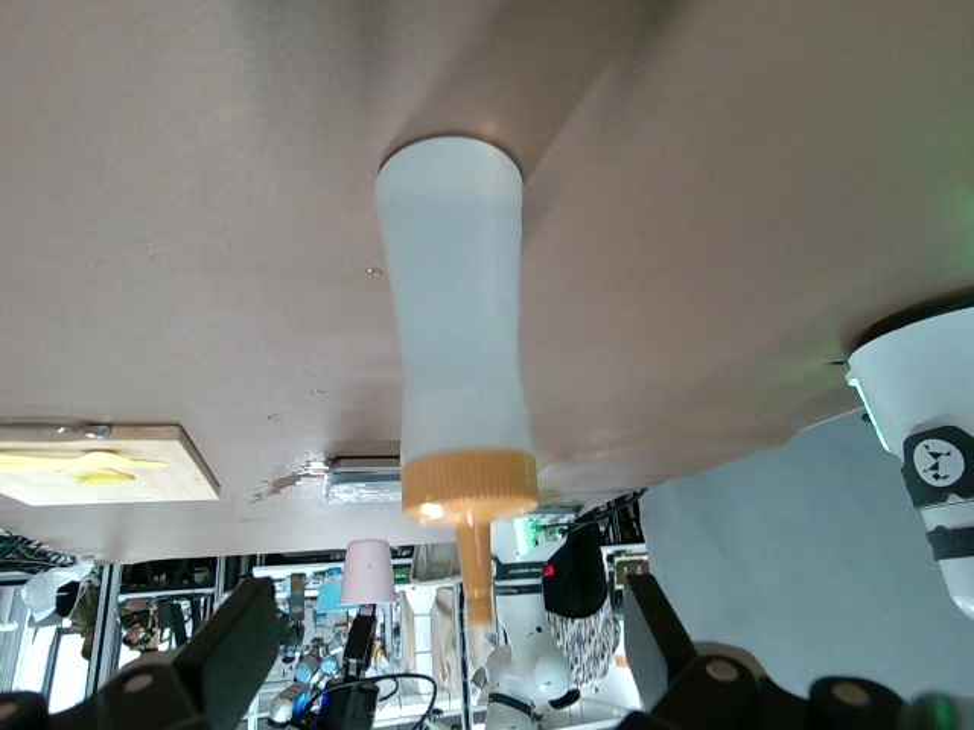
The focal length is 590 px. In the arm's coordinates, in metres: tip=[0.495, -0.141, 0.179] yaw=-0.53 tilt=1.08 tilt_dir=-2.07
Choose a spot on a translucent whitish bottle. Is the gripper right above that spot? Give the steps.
Translucent whitish bottle: pixel (448, 190)
Where the gripper would land: (432, 84)
Offset right in the picture ≈ 0.003 m
Offset up in the picture ≈ -0.032 m
Picture right, in the arm's axes = (cos(yaw), sin(yaw)) = (cos(-0.53), sin(-0.53)) = (0.863, -0.506)
Picture up, in the arm's axes = (-sin(yaw), cos(yaw)) = (0.506, 0.863)
Move = offset right × picture right + offset up × picture up = 0.003 × (0.863, -0.506) + (-0.032) × (0.506, 0.863) = (-0.014, -0.029) m
New position = tip + move = (0.495, -0.141) + (-0.014, -0.029) = (0.481, -0.170) m
Length of the move = √((-0.014)² + (-0.029)²) = 0.032 m
Lined up (within 0.02 m)? 0.032 ≥ 0.02, so no
